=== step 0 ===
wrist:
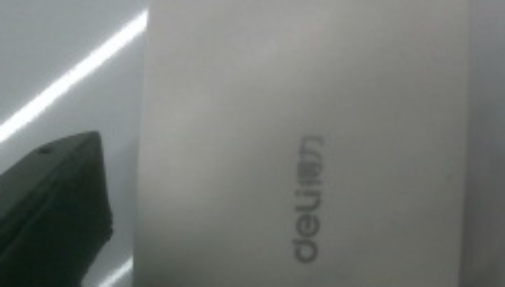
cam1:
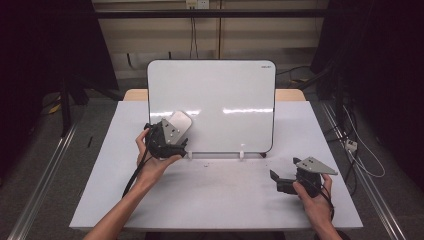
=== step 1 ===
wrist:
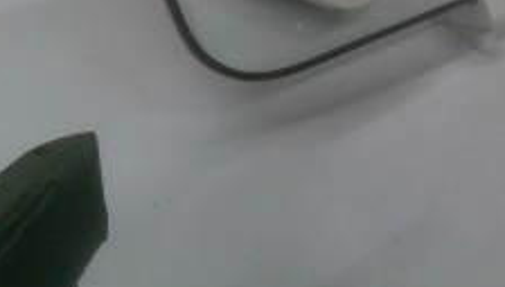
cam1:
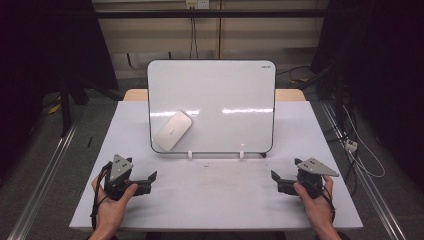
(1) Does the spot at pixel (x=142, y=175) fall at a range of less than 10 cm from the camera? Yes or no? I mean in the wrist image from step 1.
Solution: no
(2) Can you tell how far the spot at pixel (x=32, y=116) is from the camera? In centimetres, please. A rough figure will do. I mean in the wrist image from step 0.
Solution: ~11 cm
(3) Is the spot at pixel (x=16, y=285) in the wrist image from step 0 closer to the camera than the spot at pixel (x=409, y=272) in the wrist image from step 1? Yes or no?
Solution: yes
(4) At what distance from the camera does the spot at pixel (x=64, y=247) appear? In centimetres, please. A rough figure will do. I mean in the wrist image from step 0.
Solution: ~8 cm
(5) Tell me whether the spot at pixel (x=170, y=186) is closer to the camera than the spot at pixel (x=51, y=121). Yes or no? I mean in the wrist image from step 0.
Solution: yes
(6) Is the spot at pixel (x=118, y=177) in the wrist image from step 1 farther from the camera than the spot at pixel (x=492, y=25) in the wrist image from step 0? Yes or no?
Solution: yes
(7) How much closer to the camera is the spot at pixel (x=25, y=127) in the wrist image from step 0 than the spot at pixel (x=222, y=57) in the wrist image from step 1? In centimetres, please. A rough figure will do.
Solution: 7 cm
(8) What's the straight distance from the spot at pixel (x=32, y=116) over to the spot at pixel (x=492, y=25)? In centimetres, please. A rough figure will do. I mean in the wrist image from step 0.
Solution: ~11 cm
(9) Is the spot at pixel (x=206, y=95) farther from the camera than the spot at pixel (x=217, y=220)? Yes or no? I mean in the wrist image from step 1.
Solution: yes
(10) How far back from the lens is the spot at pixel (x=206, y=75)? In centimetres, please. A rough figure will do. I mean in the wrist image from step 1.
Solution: ~23 cm
